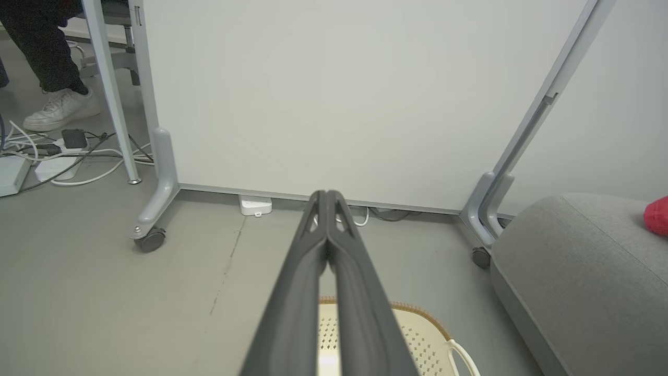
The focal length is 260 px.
10in: is the surface at column 188, row 338 farther than that from the camera? Answer yes or no.
Yes
What depth would a depth sensor at the camera report for the surface at column 515, row 337?
Approx. 23.2in
Would you say the surface at column 218, row 346 or the surface at column 276, row 37 is farther from the camera?
The surface at column 276, row 37
